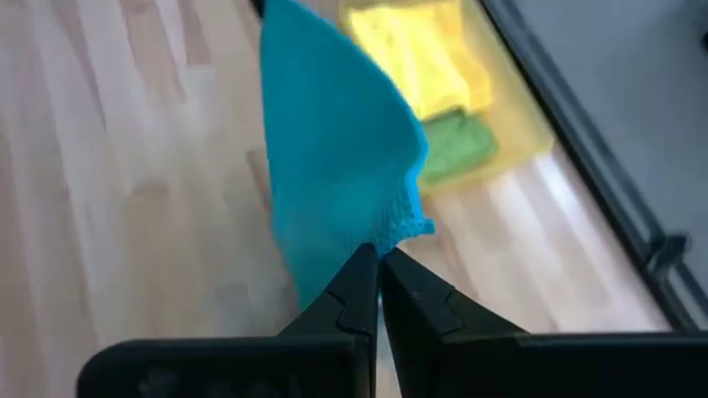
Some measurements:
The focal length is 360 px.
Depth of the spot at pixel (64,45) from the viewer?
0.414 meters
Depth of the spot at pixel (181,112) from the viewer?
0.413 meters
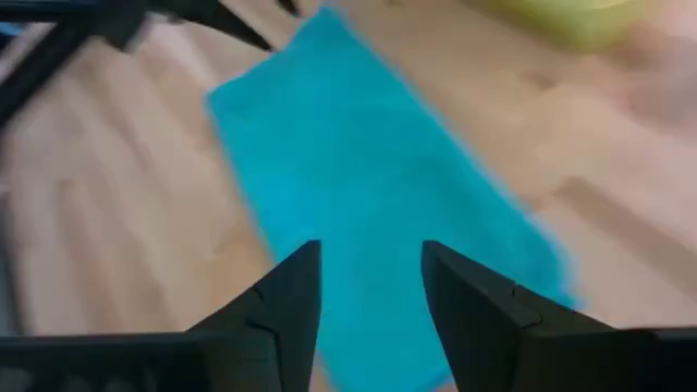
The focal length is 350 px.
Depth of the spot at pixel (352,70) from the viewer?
0.292 meters
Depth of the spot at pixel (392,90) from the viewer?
0.270 meters
